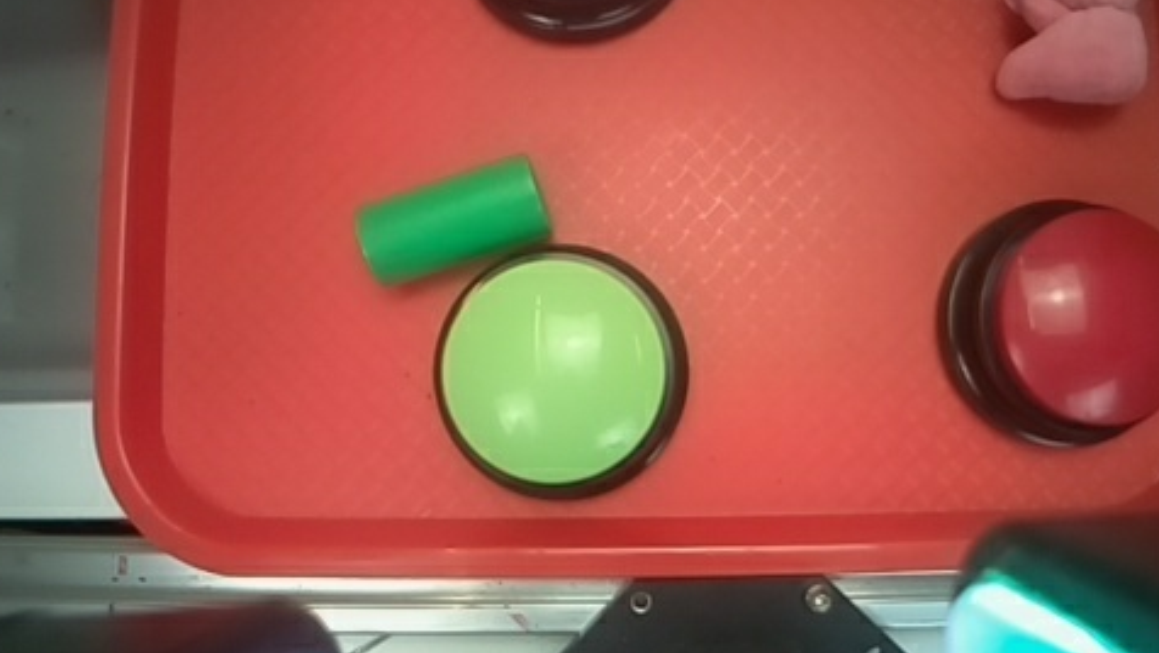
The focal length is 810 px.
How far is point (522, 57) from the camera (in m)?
0.292
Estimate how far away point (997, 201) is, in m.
0.294
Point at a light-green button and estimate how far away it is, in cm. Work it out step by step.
Location: (558, 371)
Edge pixels: (437, 372), (685, 372)
Span in pixels = 685 - 437 = 248 px
True span ≈ 8.1 cm
Distance from the camera = focal length × true span / span in pixels = 810 × 8.1 / 248 = 26.5 cm
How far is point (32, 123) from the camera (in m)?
0.291
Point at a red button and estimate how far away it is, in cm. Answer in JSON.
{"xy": [1089, 315], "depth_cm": 25.9}
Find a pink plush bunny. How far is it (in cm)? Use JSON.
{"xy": [1074, 1], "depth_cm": 26.7}
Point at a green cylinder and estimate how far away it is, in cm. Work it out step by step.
Location: (449, 222)
Edge pixels: (361, 250), (542, 195)
Span in pixels = √((542 - 361)² + (250 - 195)²) = 189 px
True span ≈ 6.2 cm
Distance from the camera = focal length × true span / span in pixels = 810 × 6.2 / 189 = 26.6 cm
